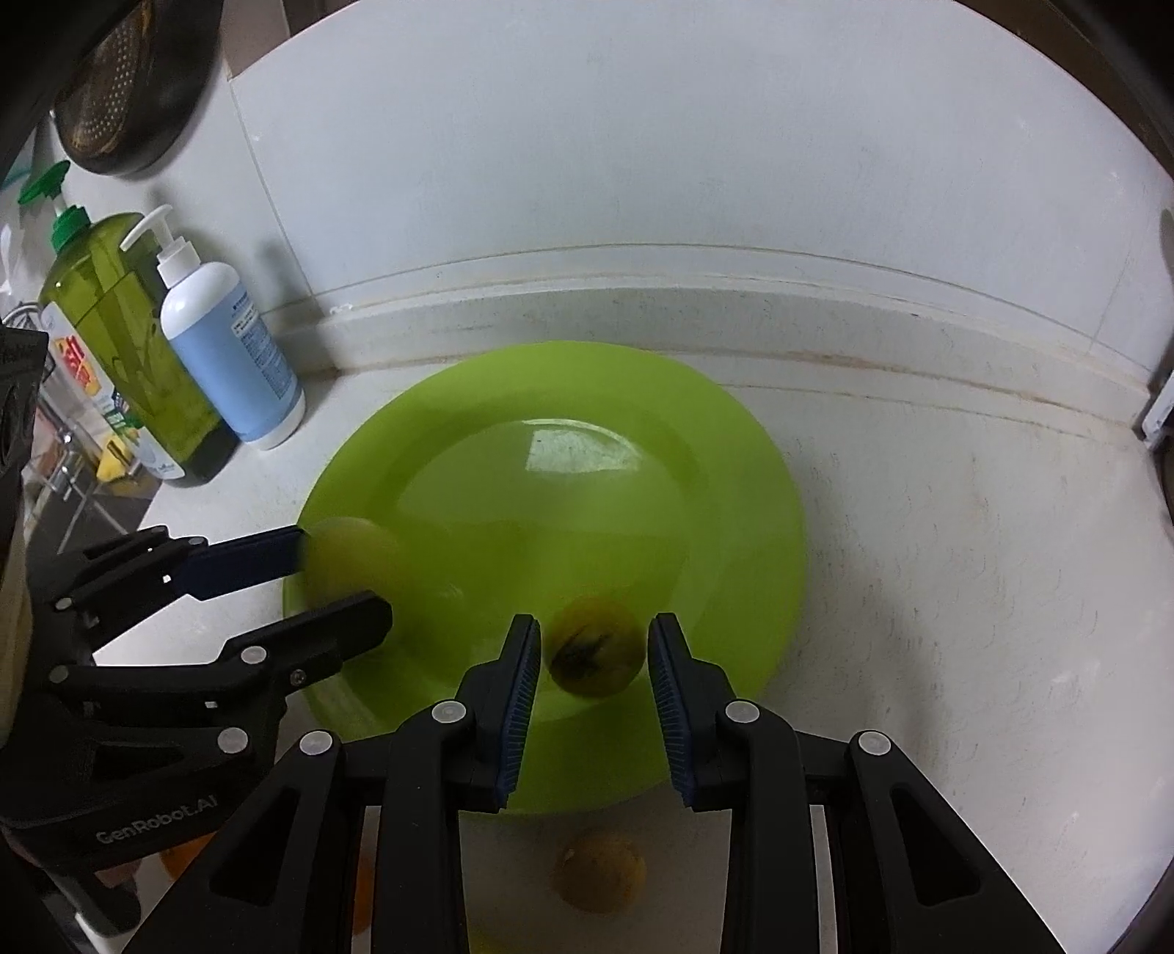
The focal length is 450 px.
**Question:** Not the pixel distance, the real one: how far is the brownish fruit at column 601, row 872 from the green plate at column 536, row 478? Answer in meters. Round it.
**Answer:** approximately 0.16 m

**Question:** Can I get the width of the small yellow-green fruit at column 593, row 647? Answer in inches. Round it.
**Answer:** approximately 1 in

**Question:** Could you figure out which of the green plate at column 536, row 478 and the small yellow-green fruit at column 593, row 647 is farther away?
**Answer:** the green plate

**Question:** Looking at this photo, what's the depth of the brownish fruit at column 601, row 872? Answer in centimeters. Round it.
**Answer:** approximately 10 cm

